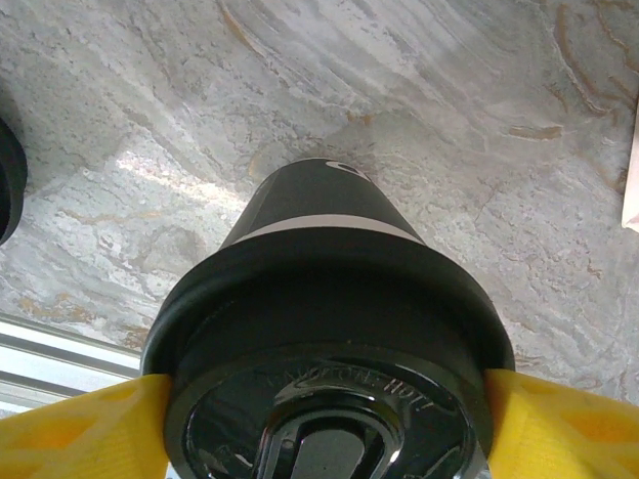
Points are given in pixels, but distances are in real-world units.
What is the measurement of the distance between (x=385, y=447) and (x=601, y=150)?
17.8 centimetres

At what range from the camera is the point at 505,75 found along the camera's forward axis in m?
0.17

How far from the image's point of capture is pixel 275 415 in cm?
8.0

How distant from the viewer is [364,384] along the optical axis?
7.7 centimetres

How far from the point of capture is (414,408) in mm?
80

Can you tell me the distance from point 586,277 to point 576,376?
7.7 centimetres

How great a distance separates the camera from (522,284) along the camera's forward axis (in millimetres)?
218

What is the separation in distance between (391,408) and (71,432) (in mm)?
60

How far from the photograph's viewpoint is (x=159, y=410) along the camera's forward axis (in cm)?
8.3

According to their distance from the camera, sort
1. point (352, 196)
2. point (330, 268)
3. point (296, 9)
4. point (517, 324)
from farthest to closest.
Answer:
1. point (517, 324)
2. point (296, 9)
3. point (352, 196)
4. point (330, 268)

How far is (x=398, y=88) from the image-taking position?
0.558ft

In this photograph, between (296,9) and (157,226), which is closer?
(296,9)

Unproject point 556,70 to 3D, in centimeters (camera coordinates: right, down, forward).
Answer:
(10.1, -7.2, 16.8)

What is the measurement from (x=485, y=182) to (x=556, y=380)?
0.15 meters

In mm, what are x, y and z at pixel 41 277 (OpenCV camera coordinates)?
(-145, 20, 207)

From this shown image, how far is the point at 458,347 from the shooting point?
79 millimetres

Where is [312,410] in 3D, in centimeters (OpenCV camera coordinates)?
(-0.1, 3.3, 7.7)

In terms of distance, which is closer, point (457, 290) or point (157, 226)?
point (457, 290)

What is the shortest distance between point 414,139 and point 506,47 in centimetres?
5.2

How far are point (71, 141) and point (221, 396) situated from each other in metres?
0.15

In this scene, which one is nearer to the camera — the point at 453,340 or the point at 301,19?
the point at 453,340

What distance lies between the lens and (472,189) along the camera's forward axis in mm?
192

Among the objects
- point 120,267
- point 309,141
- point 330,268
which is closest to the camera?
point 330,268
